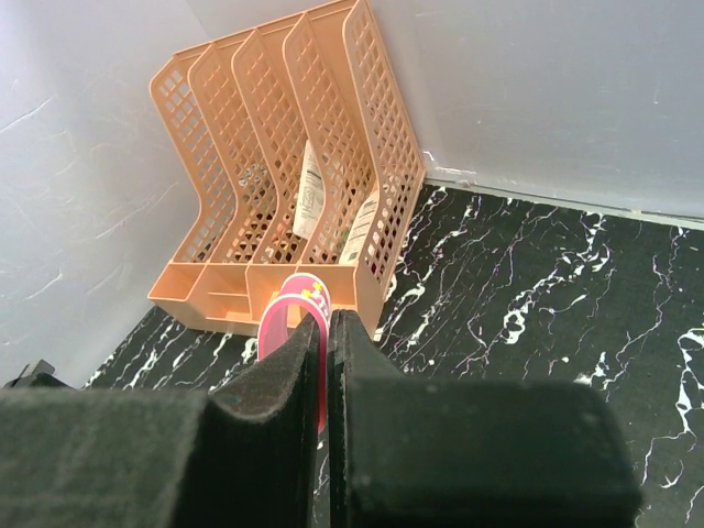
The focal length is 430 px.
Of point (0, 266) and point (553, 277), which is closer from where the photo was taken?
point (553, 277)

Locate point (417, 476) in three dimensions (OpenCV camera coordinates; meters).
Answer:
(0.005, 0.015, 0.031)

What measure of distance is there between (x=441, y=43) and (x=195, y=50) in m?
0.354

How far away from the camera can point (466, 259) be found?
552 mm

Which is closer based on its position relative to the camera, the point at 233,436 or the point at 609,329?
the point at 233,436

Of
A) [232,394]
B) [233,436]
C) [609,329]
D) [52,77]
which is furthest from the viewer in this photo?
[52,77]

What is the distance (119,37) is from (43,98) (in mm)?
142

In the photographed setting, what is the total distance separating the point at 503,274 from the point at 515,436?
1.685 feet

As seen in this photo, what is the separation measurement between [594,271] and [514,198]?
0.153m

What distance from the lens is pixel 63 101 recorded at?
60.6 cm

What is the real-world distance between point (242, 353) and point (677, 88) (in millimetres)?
575

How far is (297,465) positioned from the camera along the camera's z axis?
7.5 centimetres

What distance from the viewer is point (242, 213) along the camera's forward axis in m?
0.669

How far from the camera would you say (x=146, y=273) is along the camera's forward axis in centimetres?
76.3

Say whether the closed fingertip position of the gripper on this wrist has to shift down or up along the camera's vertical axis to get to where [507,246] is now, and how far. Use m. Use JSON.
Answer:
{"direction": "up", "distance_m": 0.043}

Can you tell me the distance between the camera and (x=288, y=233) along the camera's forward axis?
25.95 inches

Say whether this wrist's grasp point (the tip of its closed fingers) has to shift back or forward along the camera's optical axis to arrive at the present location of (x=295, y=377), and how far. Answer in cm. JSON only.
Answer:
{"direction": "back", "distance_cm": 6.6}

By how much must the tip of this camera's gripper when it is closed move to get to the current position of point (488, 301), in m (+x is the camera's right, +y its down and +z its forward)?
(0.166, 0.022, 0.352)

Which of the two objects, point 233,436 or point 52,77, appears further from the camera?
point 52,77

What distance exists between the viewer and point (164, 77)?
0.628 m

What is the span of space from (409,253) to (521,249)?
14.5 cm

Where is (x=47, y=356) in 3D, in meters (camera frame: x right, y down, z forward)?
(-0.484, 0.141, 0.679)

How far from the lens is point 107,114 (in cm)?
65.1

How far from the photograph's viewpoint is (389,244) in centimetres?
58.6

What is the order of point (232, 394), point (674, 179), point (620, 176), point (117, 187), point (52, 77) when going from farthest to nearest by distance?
point (117, 187), point (52, 77), point (620, 176), point (674, 179), point (232, 394)

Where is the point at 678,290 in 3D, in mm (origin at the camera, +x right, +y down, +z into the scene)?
(323, 23, 425)

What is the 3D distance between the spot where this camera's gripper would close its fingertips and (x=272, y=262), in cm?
47.7
